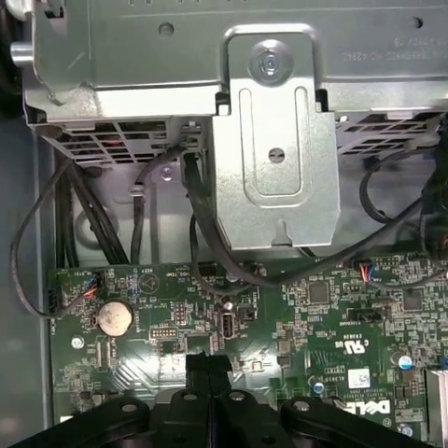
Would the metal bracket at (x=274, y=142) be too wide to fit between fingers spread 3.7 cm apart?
yep
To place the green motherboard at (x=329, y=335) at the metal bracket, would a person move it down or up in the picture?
up
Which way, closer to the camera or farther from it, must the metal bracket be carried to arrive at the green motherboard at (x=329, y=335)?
farther
